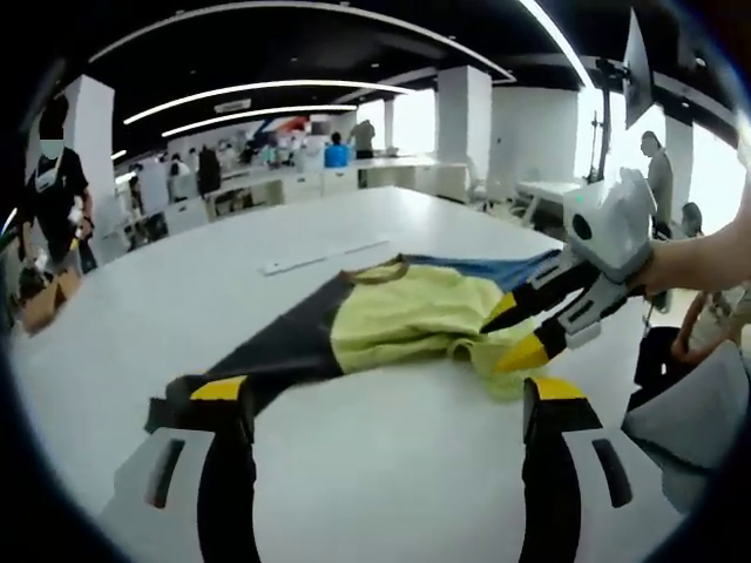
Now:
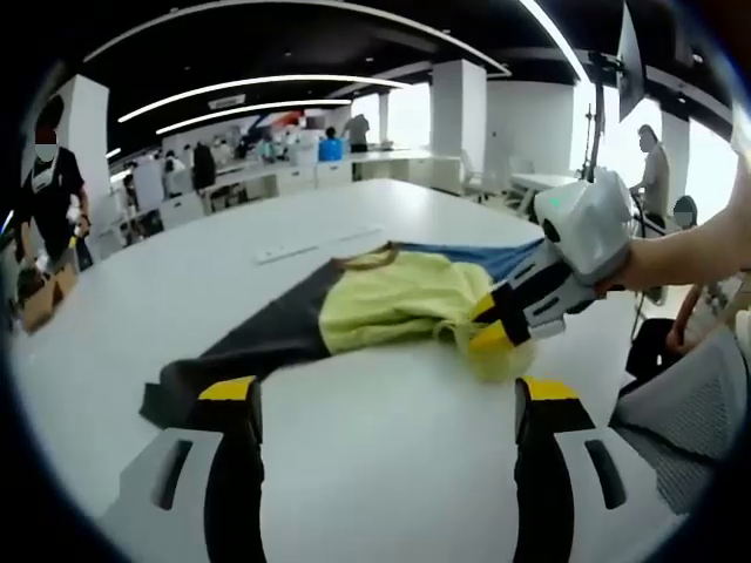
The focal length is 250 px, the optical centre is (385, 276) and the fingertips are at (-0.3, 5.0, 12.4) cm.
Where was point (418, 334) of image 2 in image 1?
[432, 352]
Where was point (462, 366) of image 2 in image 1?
[477, 386]
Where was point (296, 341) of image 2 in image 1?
[307, 359]
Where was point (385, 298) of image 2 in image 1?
[397, 314]
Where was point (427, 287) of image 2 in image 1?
[440, 303]
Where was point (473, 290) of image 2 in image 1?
[485, 305]
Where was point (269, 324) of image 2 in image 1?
[278, 340]
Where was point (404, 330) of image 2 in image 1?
[418, 348]
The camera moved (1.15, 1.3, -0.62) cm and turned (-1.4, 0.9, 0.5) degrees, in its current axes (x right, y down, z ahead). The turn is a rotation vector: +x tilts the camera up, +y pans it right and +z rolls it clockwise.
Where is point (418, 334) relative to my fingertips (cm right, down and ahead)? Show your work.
In image 1: (432, 352)
Lens distortion: too large to triangulate
Depth by eye ~ 29.0 cm
Right of the camera ~ 3.9 cm
Down from the camera ~ 6.9 cm
From the fingertips = (right, down, depth) - fingertips = (3.9, 6.9, 29.0) - (-0.3, 5.0, 12.4) = (4.2, 1.9, 16.6) cm
Between the fingers? no
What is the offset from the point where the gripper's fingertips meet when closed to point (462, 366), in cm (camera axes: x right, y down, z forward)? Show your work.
In image 1: (477, 386)
Lens distortion: too large to triangulate
Depth by eye ~ 24.4 cm
Right of the camera ~ 8.2 cm
Down from the camera ~ 9.6 cm
From the fingertips = (right, down, depth) - fingertips = (8.2, 9.6, 24.4) - (-0.3, 5.0, 12.4) = (8.5, 4.6, 12.0) cm
Between the fingers? no
